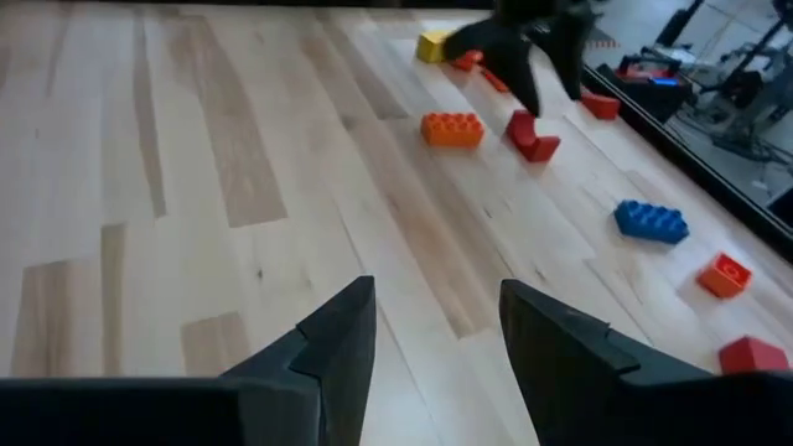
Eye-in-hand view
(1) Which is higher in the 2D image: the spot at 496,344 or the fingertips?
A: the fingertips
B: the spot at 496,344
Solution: A
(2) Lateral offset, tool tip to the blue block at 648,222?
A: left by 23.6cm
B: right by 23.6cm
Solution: B
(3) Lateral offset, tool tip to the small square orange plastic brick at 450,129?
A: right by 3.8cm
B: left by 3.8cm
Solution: A
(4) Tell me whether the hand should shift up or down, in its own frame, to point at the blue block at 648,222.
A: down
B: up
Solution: A
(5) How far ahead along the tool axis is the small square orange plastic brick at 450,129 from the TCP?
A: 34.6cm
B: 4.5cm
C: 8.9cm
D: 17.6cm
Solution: A
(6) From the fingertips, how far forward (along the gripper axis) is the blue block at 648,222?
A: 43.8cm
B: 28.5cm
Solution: B
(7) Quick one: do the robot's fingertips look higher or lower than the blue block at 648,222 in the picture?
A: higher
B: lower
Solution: B
